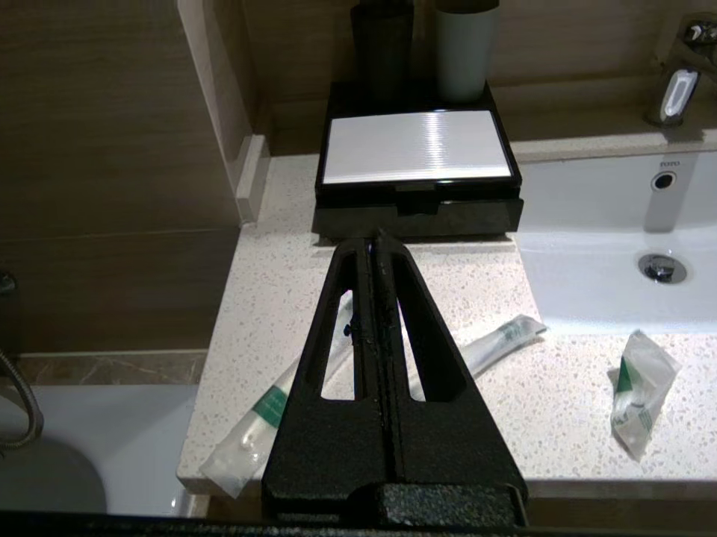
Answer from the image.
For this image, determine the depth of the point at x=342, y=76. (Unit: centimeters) 70.8cm.
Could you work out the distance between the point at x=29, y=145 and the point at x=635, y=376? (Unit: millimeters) 619mm.
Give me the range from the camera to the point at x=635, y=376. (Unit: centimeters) 38.8cm.
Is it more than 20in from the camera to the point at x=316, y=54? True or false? True.
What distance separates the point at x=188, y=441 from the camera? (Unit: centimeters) 39.4cm.
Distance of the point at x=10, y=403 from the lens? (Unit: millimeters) 682mm.
